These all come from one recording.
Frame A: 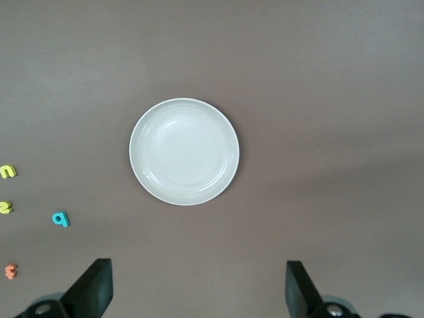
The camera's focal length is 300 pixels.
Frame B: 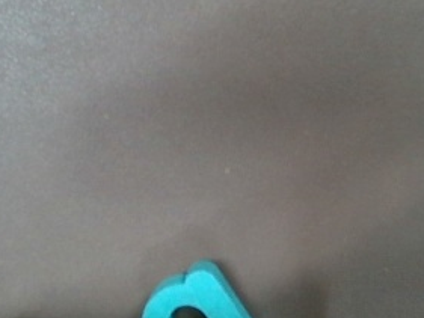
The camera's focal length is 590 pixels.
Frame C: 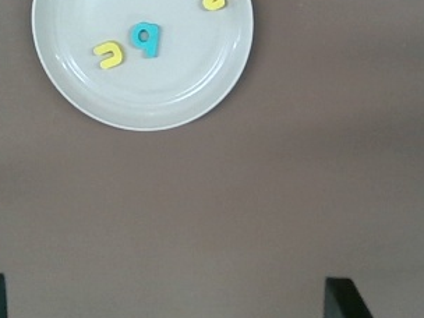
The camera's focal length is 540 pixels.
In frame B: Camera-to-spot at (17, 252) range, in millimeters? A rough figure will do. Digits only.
152
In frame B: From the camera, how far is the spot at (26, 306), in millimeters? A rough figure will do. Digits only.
155
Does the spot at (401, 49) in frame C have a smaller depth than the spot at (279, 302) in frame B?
no
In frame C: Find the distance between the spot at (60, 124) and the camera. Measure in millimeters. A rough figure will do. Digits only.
534
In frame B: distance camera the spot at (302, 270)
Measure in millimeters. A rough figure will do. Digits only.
151
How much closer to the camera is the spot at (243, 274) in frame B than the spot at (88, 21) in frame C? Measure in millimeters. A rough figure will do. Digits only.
338
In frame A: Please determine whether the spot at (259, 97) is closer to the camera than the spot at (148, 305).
yes
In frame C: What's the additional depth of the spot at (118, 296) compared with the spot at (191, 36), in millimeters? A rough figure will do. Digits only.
118
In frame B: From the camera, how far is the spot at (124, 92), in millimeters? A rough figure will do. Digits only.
144
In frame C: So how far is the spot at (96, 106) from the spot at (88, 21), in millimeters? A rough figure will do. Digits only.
81
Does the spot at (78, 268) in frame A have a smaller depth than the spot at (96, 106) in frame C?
no
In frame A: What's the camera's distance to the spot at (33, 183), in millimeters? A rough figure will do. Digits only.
583
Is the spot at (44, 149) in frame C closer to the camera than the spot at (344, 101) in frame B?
no
